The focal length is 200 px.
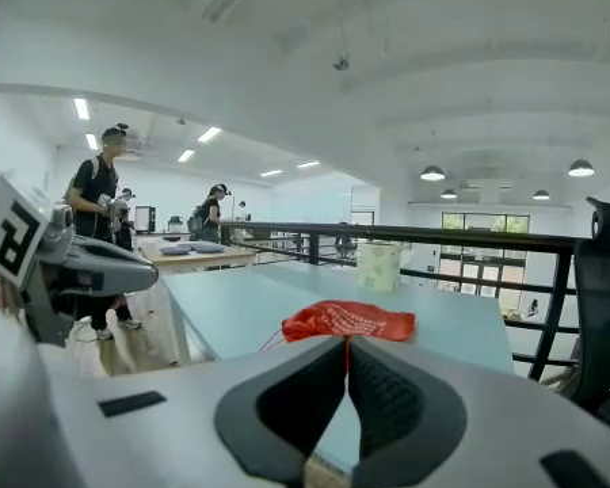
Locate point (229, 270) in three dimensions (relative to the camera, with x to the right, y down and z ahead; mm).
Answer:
(-390, 136, 1057)

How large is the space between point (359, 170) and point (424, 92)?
2.120m

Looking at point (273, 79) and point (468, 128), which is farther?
point (468, 128)

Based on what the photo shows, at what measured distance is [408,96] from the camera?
2983 mm

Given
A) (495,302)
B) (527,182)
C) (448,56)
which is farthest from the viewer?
(527,182)

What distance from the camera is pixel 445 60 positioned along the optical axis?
193.9 centimetres

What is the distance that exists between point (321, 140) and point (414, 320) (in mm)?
3604

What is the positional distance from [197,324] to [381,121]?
4.966 m

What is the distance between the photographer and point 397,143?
177.11 inches

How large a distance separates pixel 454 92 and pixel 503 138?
1.960 m

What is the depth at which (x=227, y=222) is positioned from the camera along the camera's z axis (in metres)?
2.367

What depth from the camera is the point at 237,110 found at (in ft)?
7.562

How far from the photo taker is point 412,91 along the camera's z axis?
9.254 feet

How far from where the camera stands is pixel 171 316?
0.859m

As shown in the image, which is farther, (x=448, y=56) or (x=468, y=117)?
(x=468, y=117)

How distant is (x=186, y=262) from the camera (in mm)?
1356

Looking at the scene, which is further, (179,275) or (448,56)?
(448,56)

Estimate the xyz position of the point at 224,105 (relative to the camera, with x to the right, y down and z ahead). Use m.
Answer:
(-1.040, -1.639, 2.168)

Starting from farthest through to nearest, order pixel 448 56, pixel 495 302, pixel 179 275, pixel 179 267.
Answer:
pixel 448 56 → pixel 179 267 → pixel 179 275 → pixel 495 302

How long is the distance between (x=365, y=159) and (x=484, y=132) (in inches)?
114.04

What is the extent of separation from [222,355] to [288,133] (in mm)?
3176

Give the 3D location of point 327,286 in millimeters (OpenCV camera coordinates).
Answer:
(88, 176, 826)

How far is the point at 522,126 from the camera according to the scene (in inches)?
91.82
